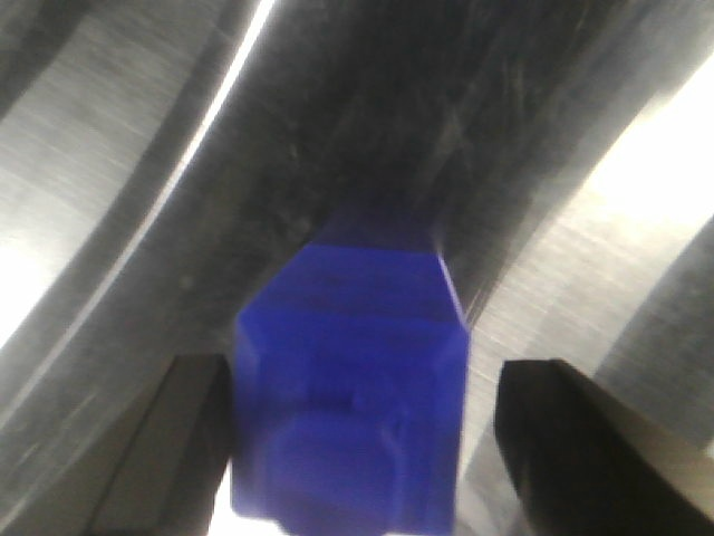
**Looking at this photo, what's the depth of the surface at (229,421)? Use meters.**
0.097 metres.

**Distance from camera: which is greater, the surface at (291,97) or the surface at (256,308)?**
The surface at (291,97).

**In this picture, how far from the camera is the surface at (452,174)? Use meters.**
0.156 metres.

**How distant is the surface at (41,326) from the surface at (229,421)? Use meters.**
0.105 metres.

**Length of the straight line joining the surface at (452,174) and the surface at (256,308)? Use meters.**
0.077 metres.

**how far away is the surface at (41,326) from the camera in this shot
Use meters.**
0.172 metres.

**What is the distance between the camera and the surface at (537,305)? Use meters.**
0.166 metres.

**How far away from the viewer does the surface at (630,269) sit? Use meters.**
0.162 metres.

